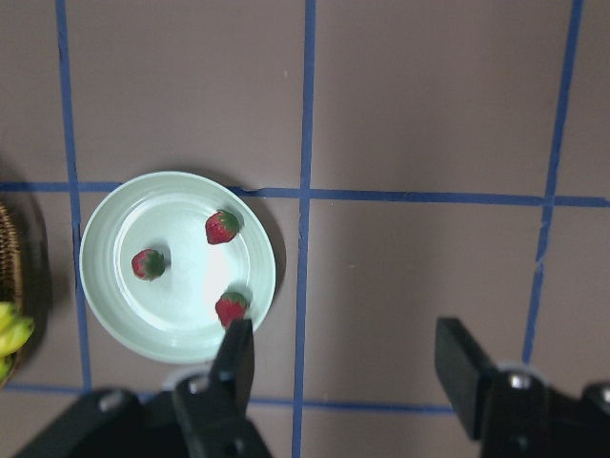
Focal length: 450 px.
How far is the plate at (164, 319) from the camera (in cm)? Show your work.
Actual size ≈ 19.8 cm
Edges: (97, 318), (254, 213)
Size in pixels = √((254 - 97)² + (318 - 213)²) = 189 px
Distance from the camera = focal length · actual size / size in pixels = 450 · 19.8 / 189 = 47.1 cm
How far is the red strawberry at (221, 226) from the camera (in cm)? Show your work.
Actual size ≈ 3.2 cm
Edges: (206, 229), (239, 223)
Size in pixels = √((239 - 206)² + (229 - 223)²) = 34 px
Distance from the camera = focal length · actual size / size in pixels = 450 · 3.2 / 34 = 42.4 cm
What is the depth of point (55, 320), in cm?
48.6
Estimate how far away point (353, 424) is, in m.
0.489
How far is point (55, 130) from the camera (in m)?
0.448
